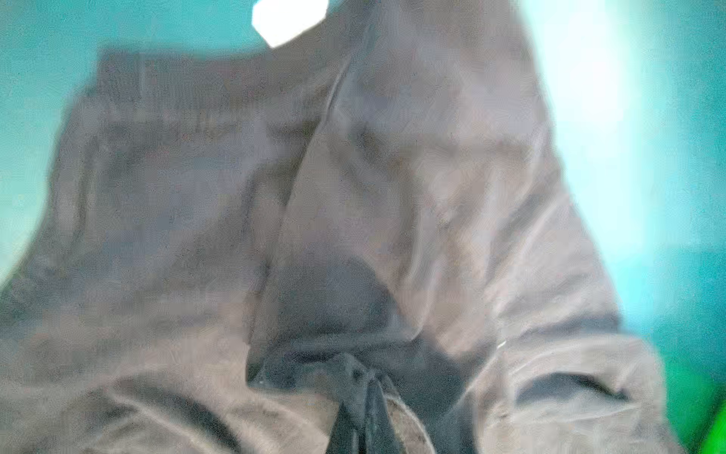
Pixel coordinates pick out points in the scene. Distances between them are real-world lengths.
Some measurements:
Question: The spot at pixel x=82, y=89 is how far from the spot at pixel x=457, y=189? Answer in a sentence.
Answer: A string stretched from the spot at pixel x=457, y=189 to the spot at pixel x=82, y=89 would measure 164 mm.

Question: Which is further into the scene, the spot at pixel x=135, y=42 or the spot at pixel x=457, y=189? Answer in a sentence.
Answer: In terms of distance to the camera, between the spot at pixel x=135, y=42 and the spot at pixel x=457, y=189 the larger belongs to the spot at pixel x=457, y=189.

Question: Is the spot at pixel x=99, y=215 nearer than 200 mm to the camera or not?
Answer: Yes

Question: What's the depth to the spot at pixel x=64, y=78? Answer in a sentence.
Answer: The distance from the camera to the spot at pixel x=64, y=78 is 91 mm.

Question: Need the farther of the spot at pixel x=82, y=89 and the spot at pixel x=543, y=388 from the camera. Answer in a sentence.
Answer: For the spot at pixel x=82, y=89 versus the spot at pixel x=543, y=388, the deeper object is the spot at pixel x=543, y=388.

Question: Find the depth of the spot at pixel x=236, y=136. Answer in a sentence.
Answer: The spot at pixel x=236, y=136 is at a depth of 110 mm.

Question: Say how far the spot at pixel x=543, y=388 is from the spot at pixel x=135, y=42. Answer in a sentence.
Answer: The spot at pixel x=543, y=388 and the spot at pixel x=135, y=42 are 304 mm apart.

